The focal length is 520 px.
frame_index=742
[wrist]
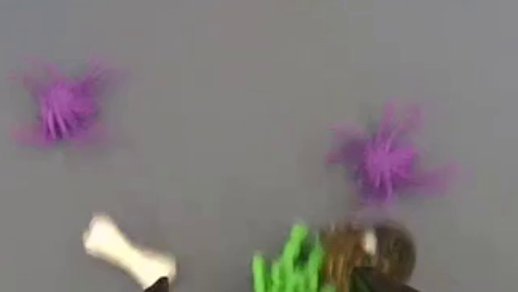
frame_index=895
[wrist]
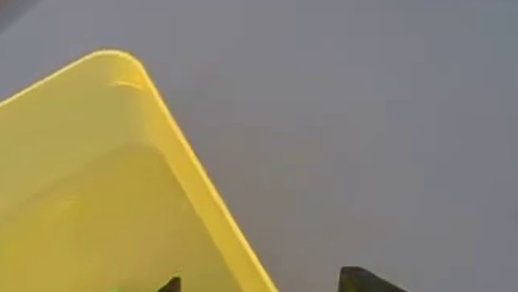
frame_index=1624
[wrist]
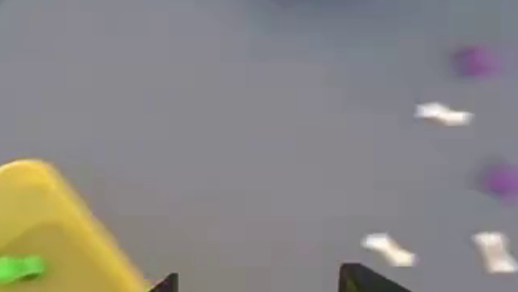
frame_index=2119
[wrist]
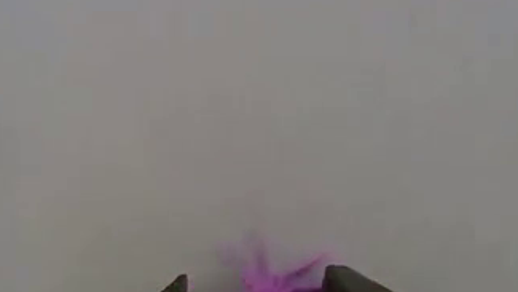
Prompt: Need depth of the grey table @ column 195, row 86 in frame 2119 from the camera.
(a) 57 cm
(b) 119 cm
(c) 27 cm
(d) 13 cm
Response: (d) 13 cm

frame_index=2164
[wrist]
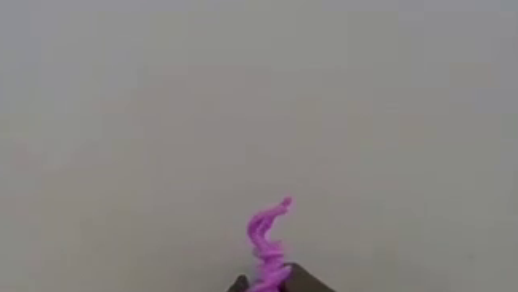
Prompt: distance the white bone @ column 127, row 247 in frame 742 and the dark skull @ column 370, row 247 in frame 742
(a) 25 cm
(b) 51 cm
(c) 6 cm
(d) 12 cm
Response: (c) 6 cm

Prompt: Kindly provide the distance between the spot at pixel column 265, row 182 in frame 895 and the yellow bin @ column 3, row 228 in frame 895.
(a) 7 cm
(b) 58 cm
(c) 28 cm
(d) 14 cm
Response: (d) 14 cm

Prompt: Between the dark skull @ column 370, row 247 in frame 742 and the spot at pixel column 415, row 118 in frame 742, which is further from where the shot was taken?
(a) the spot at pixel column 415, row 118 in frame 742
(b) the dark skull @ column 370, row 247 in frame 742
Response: (a) the spot at pixel column 415, row 118 in frame 742

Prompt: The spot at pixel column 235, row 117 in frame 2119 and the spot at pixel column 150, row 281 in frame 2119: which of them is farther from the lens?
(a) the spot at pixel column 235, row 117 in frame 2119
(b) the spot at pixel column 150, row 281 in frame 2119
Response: (a) the spot at pixel column 235, row 117 in frame 2119

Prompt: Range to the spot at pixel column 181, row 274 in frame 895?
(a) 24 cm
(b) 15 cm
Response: (a) 24 cm

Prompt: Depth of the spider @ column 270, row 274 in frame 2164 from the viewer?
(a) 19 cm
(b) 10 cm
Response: (b) 10 cm

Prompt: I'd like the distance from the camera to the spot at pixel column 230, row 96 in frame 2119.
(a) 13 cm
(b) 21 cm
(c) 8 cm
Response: (a) 13 cm

